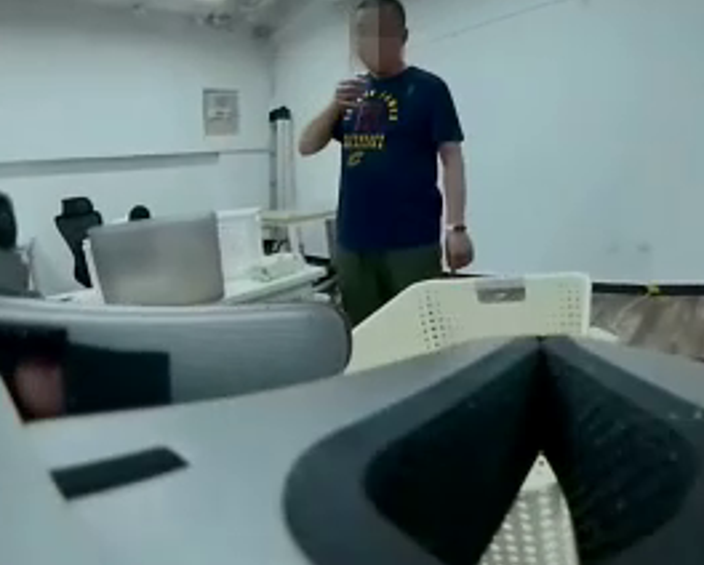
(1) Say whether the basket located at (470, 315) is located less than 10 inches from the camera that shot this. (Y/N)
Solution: N
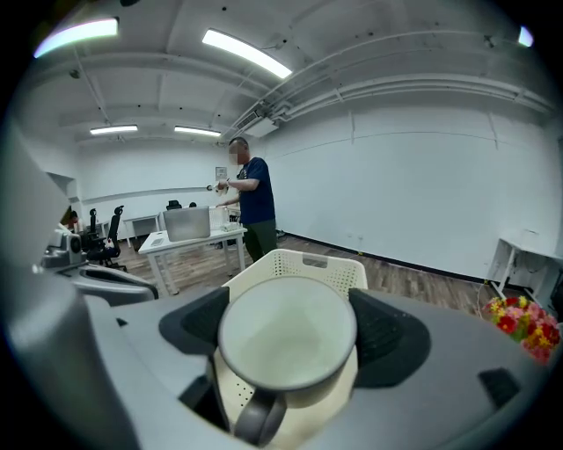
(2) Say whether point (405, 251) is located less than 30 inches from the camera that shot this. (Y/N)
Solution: N
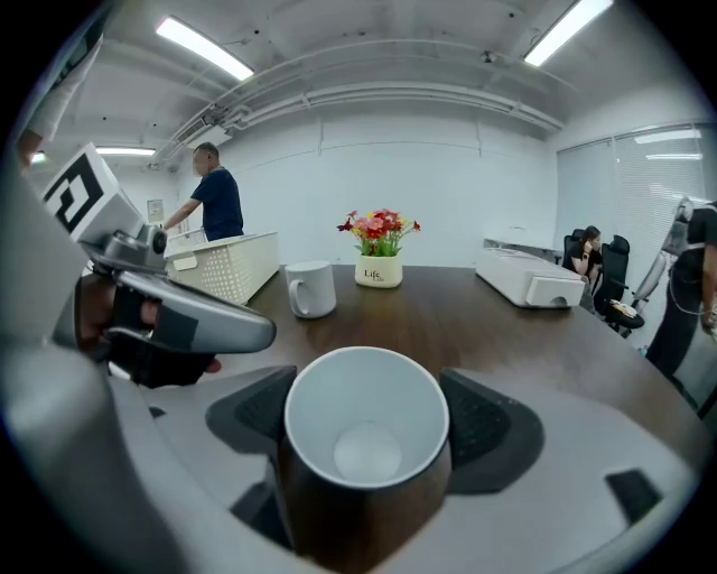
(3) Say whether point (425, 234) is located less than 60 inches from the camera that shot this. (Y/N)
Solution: N
